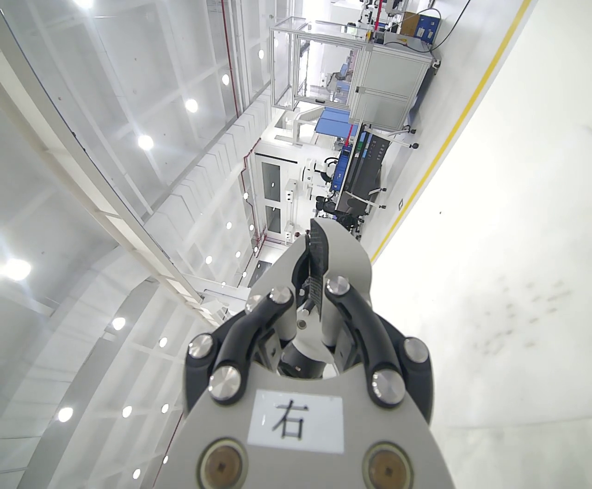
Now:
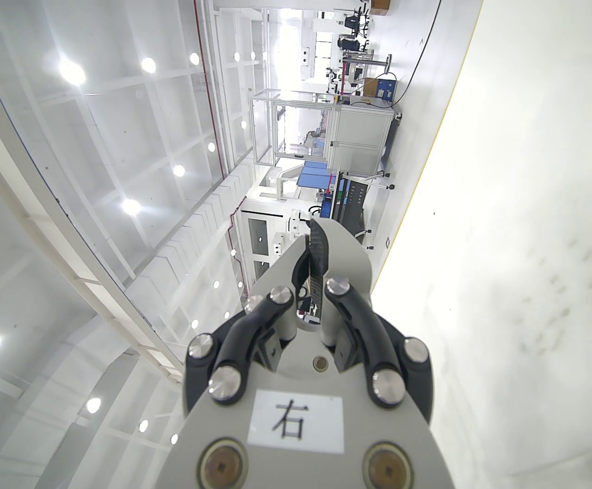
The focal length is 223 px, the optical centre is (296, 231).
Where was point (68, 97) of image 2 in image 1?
[76, 21]
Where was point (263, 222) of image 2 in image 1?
[277, 167]
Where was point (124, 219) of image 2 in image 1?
[139, 155]
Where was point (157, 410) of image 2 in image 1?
[175, 330]
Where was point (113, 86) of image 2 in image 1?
[122, 7]
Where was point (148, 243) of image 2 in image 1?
[163, 181]
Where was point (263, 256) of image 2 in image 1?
[275, 202]
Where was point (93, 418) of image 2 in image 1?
[118, 334]
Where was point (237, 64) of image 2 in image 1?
out of view
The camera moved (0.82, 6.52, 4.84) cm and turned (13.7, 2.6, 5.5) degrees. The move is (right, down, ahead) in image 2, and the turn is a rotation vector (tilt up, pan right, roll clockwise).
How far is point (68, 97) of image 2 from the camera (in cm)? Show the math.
Same point in image 1: (76, 21)
Lens distortion: too large to triangulate
Depth ≈ 224.4 cm
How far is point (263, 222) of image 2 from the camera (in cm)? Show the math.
Same point in image 1: (277, 167)
Lens distortion: small
Corrected for the turn = (277, 167) rotated by (-13.7, -2.6, -5.5) degrees = (264, 224)
Shift in y = 224 - 222 = 2 px, too small to triangulate
Depth ≈ 676.9 cm
